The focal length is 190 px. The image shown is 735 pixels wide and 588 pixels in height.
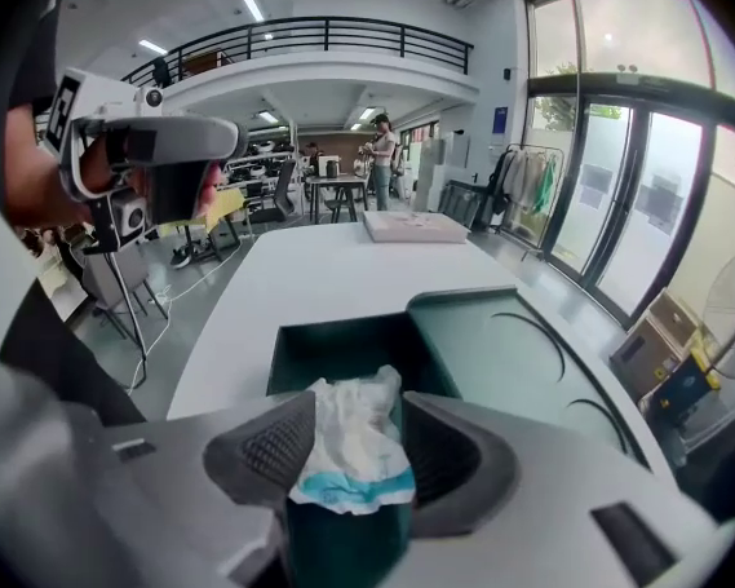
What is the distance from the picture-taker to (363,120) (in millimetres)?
4613

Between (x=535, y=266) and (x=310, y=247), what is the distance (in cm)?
305.1

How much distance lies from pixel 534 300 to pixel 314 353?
41.1 cm

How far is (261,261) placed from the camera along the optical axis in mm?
384

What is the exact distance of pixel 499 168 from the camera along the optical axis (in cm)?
235.6

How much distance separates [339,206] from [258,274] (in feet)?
6.666

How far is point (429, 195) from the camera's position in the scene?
4.141 m

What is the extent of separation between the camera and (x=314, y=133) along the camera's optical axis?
190.86 inches

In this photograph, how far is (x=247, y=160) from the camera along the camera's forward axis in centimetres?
284.5

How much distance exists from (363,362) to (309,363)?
6.1 cm

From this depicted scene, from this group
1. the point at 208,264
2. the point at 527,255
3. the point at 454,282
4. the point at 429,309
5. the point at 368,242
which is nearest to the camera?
the point at 429,309

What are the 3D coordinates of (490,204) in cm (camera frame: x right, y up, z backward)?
(211.3, 152.3, -289.9)

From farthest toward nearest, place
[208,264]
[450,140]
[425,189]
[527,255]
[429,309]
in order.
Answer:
[425,189] > [450,140] > [527,255] > [208,264] > [429,309]

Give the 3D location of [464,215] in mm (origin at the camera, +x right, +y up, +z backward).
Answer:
(1692, 1368, -3096)

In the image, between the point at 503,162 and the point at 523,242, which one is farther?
the point at 523,242

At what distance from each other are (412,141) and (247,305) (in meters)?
7.478

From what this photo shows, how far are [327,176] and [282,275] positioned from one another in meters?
2.378

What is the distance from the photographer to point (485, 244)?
267.5 cm

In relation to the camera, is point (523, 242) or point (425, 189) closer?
point (523, 242)

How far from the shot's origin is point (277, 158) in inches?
118.36

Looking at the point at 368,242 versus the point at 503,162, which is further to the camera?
the point at 503,162

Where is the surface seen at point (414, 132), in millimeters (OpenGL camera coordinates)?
(1586, 5308, -5300)

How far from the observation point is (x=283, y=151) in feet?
9.086
